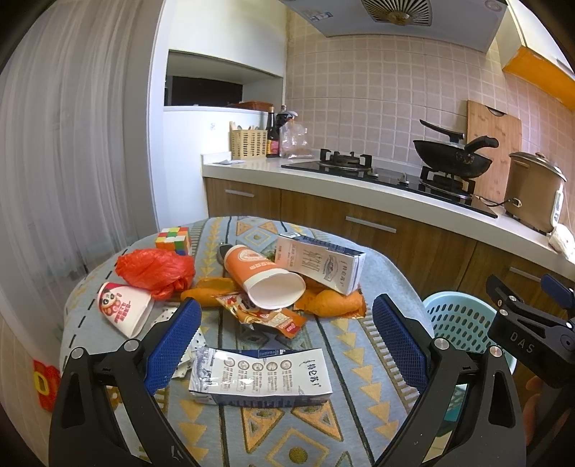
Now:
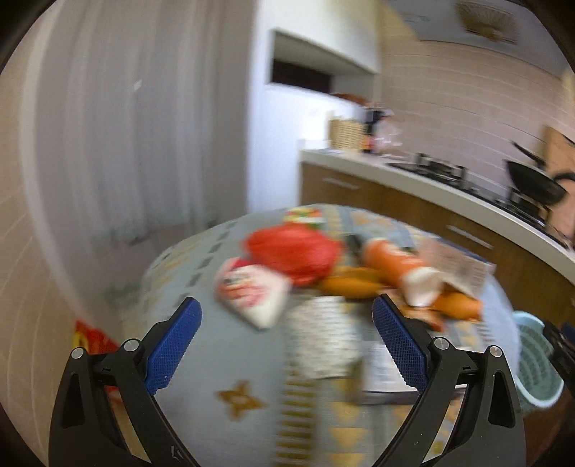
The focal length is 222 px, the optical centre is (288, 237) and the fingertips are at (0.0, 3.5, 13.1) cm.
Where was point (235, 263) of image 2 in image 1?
[106, 286]
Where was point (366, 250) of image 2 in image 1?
[226, 259]
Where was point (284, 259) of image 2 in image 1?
[142, 278]
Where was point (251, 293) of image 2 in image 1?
[118, 309]
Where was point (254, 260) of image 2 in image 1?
[124, 281]
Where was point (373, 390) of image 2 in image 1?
[197, 391]
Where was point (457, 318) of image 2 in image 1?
[330, 316]
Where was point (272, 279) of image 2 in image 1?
[135, 296]
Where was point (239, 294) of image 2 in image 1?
[111, 311]
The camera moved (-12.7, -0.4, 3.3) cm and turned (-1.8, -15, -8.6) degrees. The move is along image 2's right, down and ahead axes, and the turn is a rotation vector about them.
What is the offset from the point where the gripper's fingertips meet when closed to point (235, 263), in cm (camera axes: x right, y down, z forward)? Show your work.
Match in image 1: (106, 286)
Lens distortion: too large to triangulate
Estimated depth ≈ 25.3 cm
Right of the camera = (x - centre x) × depth / focal length = (235 - 288) × 25.3 / 222 = -6.0 cm
Down from the camera = (y - centre y) × depth / focal length = (263 - 237) × 25.3 / 222 = 3.0 cm
From the fingertips = (right, down, depth) - fingertips = (-6.0, 3.0, 25.3) - (0.0, 3.5, 13.1) = (-6.0, -0.5, 12.2) cm
Between the fingers? no
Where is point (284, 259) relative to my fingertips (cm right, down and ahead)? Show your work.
Match in image 1: (142, 278)
Lens distortion: too large to triangulate
Estimated depth ≈ 25.9 cm
Right of the camera = (x - centre x) × depth / focal length = (284 - 288) × 25.9 / 222 = -0.5 cm
Down from the camera = (y - centre y) × depth / focal length = (259 - 237) × 25.9 / 222 = 2.6 cm
From the fingertips = (right, down, depth) - fingertips = (-0.5, 2.6, 25.9) - (0.0, 3.5, 13.1) = (-0.5, -0.9, 12.8) cm
Between the fingers? no
